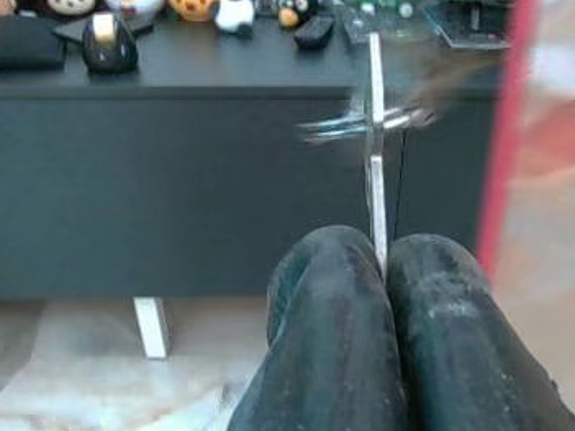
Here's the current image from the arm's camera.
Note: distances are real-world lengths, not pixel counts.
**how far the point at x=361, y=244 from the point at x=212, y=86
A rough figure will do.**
82 centimeters

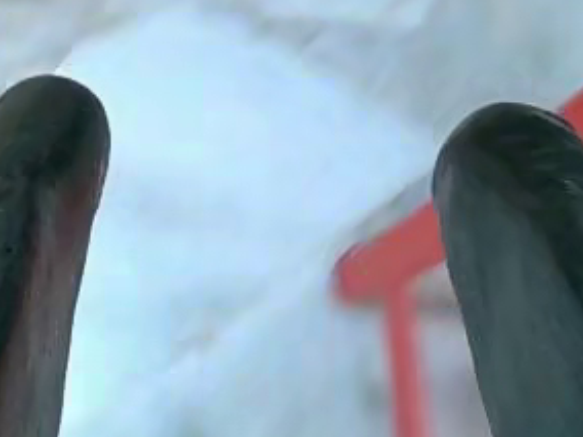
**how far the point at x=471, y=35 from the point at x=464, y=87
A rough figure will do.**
7 centimeters

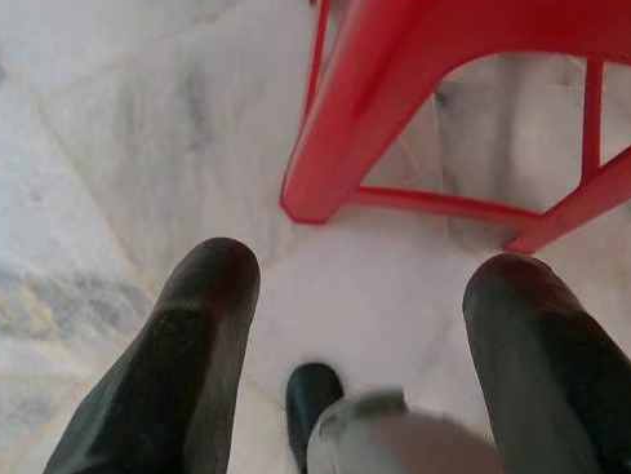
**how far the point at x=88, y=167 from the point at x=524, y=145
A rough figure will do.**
56 centimeters

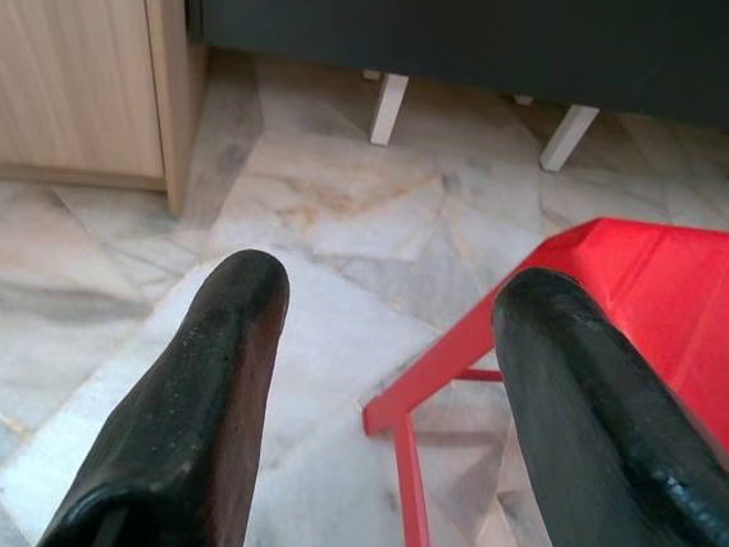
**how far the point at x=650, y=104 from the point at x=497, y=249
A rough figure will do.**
38 centimeters

